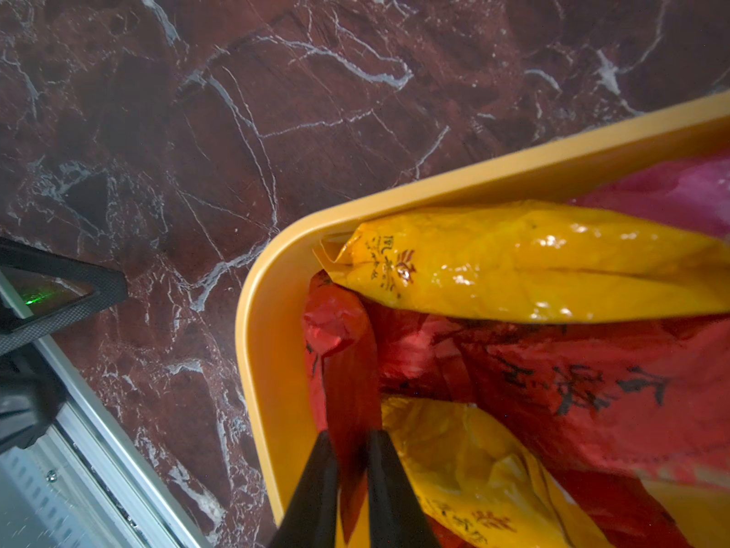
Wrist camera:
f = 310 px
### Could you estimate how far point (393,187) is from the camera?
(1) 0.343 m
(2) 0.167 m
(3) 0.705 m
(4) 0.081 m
2

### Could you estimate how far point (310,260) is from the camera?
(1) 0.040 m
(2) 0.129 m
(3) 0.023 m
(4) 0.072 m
2

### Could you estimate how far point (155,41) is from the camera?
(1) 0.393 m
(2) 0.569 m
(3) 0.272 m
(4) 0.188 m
4

